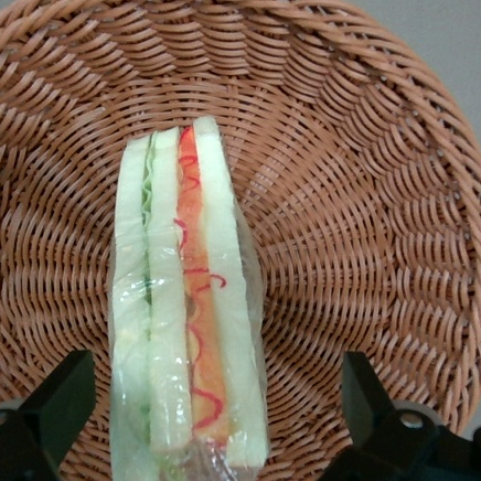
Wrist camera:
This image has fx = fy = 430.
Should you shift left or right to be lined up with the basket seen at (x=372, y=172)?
right
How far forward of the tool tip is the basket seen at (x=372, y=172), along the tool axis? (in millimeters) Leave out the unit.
77
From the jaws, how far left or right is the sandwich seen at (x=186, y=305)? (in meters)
left: 0.011
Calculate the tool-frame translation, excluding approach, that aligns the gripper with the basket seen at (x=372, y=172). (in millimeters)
right: 76; up: 67
